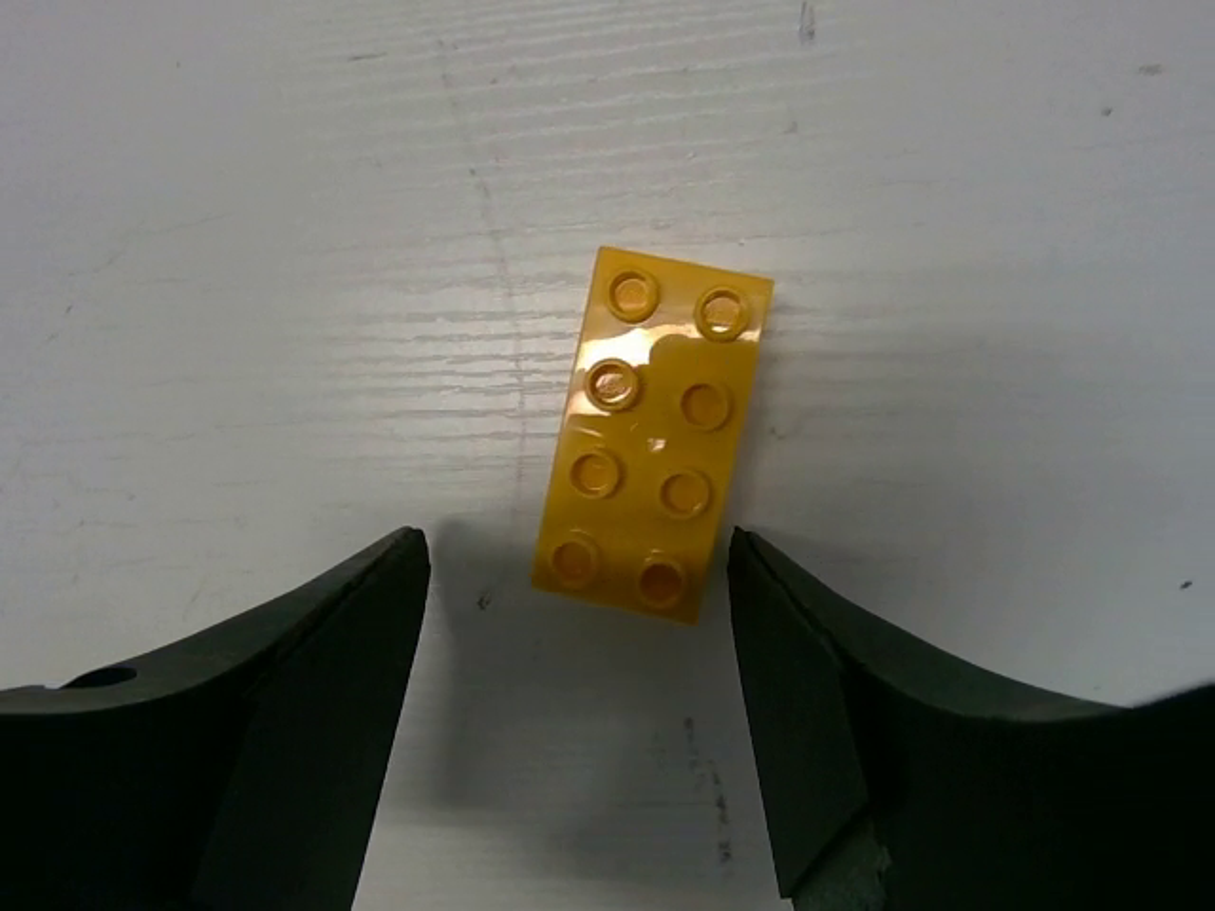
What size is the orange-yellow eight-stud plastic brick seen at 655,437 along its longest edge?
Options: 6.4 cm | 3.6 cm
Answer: 6.4 cm
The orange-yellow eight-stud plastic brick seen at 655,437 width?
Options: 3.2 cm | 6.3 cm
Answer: 3.2 cm
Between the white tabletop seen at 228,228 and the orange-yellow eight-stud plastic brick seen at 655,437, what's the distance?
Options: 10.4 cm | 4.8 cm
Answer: 10.4 cm
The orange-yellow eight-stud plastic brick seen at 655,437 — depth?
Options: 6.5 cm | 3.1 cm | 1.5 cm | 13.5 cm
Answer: 13.5 cm
